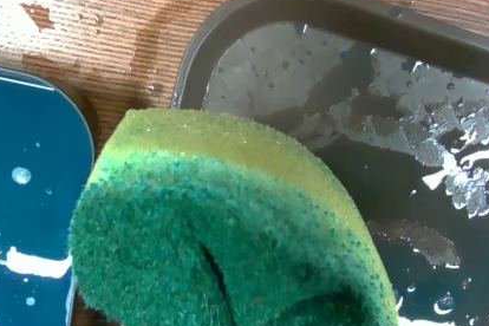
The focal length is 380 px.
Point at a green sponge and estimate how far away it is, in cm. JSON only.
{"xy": [227, 260], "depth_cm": 6.6}
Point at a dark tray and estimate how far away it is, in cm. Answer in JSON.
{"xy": [411, 100], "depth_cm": 17.4}
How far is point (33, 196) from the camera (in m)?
0.171
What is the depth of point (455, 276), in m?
0.210
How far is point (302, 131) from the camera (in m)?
0.174
